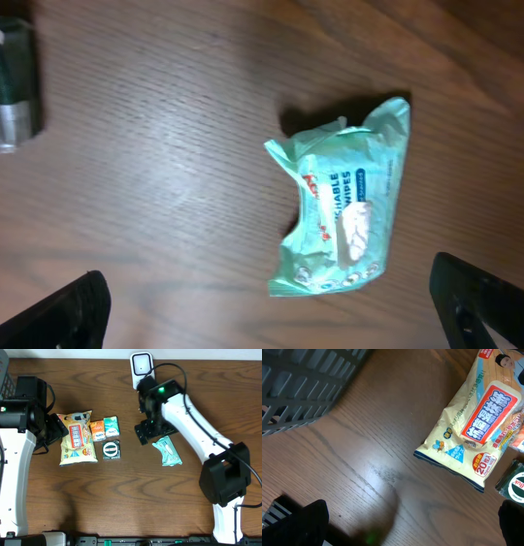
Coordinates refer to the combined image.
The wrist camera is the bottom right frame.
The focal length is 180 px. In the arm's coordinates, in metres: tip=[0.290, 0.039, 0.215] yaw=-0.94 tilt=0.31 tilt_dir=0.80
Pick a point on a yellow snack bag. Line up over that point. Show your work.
Yellow snack bag: pixel (487, 420)
Spot straight below the gripper: (417, 450)
Gap right in the image ≈ 0.103 m
Gap up in the image ≈ 0.050 m
Image right, in the arm's axes = (cos(yaw), sin(yaw)) = (cos(-0.94), sin(-0.94)) = (0.590, -0.808)
Image up, in the arm's axes = (-sin(yaw), cos(yaw)) = (0.808, 0.590)
Move = gap right * image right + gap up * image up = 0.103 * (0.590, -0.808) + 0.050 * (0.808, 0.590) = (0.101, -0.054) m
Goal = tip + move = (0.290, 0.039) + (0.101, -0.054) = (0.391, -0.015) m
Length of the move = sqrt(0.101^2 + (-0.054)^2) = 0.115 m
Lined up already (within 0.02 m)? 0.115 >= 0.02, so no
